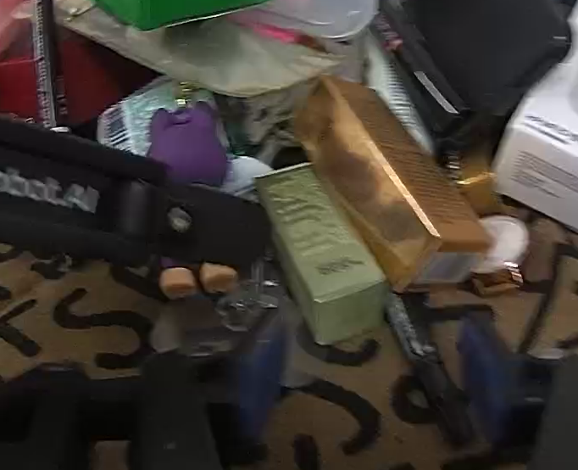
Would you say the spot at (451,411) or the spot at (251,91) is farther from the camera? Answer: spot at (251,91)
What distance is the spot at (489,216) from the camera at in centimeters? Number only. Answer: 21.7
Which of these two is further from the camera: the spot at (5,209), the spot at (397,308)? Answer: spot at (397,308)
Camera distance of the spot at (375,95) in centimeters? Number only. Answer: 23.1
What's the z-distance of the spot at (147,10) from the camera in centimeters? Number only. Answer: 19.8
